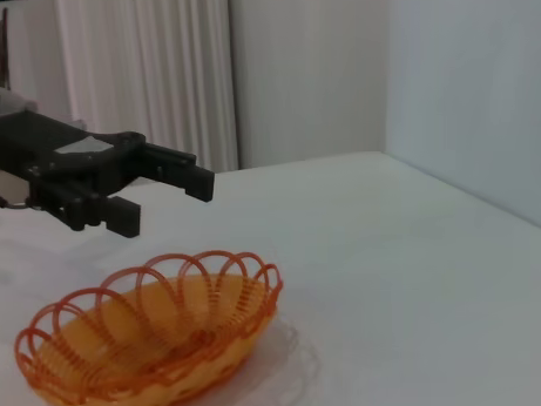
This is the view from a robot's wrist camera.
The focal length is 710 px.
direct distance the basket located at (147,337)–pixel (130,113) (inches): 55.9
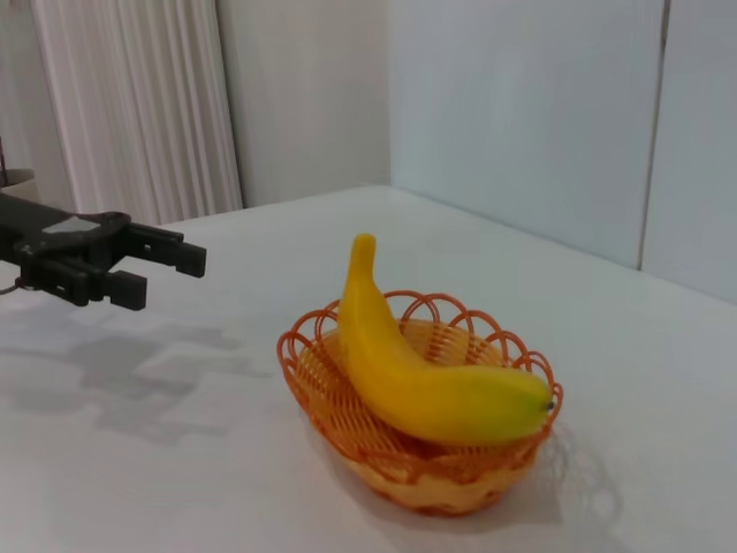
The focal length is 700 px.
direct distance the curtain located at (126,105)–the basket located at (402,474) (inches): 62.7
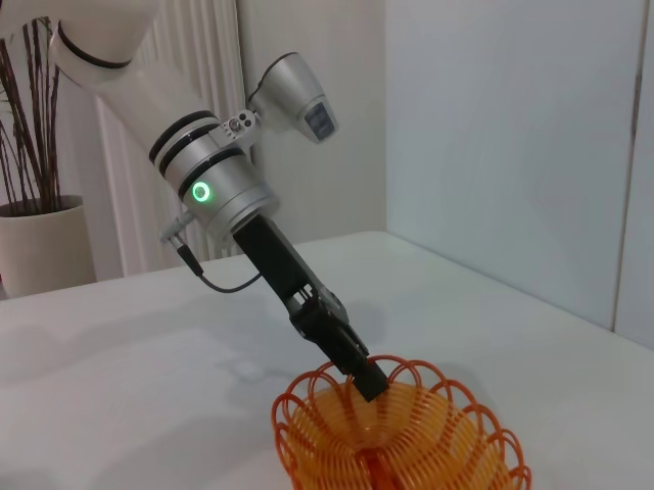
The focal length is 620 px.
direct distance pixel (333,189)–the basket located at (409,449) (inches): 41.2
